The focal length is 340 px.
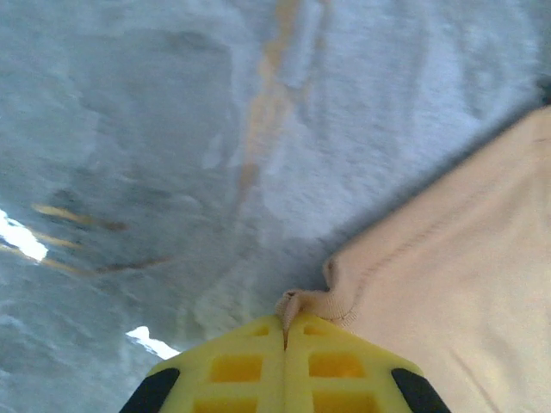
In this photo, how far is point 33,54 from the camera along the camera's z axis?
0.204 feet

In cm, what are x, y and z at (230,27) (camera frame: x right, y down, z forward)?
(-1.0, -3.8, 7.1)

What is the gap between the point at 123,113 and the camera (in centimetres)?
7.0

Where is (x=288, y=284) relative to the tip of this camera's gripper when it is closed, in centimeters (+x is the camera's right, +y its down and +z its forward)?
(0.1, -1.3, 0.4)

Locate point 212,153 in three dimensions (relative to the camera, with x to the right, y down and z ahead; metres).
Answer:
(-0.016, -0.012, 0.078)

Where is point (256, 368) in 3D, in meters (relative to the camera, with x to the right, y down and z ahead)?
(-0.005, 0.034, 0.070)

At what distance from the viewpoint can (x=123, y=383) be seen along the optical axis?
0.294 ft

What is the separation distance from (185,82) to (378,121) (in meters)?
0.050

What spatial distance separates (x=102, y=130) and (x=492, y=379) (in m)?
0.169

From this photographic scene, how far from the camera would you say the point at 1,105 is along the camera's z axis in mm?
63

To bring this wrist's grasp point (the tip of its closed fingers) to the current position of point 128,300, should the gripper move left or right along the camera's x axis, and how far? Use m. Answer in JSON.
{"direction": "left", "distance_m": 0.039}

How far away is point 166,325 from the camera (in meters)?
0.088

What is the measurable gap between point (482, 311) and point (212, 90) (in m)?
0.120

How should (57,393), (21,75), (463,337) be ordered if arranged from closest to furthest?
1. (21,75)
2. (57,393)
3. (463,337)

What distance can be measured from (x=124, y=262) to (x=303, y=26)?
0.069m

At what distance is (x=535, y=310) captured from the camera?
13.5 centimetres

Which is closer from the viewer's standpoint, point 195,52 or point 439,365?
point 195,52

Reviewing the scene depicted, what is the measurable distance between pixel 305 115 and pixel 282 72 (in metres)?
0.011

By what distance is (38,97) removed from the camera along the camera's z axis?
6.5 centimetres

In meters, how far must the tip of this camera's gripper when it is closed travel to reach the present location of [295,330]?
0.015

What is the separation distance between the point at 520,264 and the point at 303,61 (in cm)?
10.9

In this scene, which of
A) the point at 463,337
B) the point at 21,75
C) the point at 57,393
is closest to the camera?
the point at 21,75

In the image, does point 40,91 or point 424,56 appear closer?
point 40,91

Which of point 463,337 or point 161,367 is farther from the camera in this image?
point 463,337

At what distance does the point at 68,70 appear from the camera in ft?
0.212

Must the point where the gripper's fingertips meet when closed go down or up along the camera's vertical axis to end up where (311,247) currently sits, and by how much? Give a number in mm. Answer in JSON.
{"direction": "up", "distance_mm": 24}

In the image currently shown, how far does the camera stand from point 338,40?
79 millimetres
